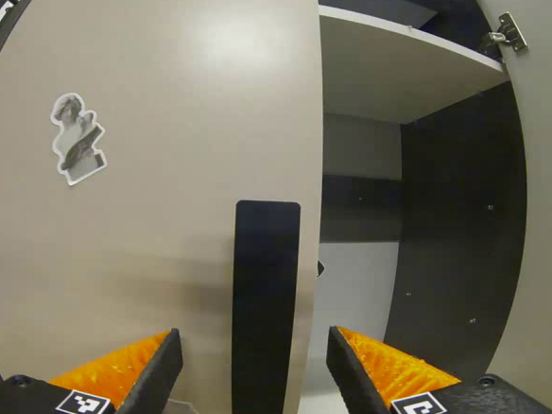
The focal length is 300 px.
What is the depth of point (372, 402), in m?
0.074
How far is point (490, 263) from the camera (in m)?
0.266
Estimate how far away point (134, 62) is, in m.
0.150
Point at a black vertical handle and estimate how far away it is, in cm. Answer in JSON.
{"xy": [266, 219], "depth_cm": 12.9}
